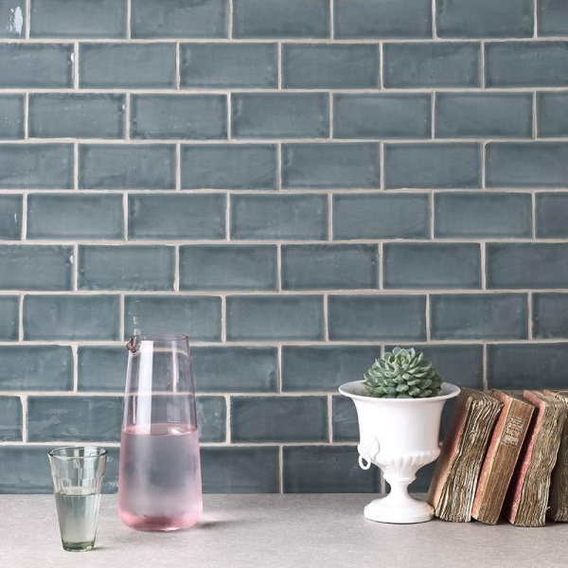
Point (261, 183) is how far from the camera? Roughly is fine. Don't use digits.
one hundred ninety-seven centimetres
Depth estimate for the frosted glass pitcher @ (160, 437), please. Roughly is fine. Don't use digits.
one hundred seventy-six centimetres
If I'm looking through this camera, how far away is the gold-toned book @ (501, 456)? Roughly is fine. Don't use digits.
one hundred seventy-six centimetres
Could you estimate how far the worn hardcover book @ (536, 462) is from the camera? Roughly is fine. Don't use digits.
one hundred seventy-six centimetres
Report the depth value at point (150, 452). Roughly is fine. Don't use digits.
one hundred seventy-six centimetres
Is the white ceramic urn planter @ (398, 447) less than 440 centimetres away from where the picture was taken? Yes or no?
yes
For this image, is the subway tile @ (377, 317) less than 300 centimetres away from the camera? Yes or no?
yes
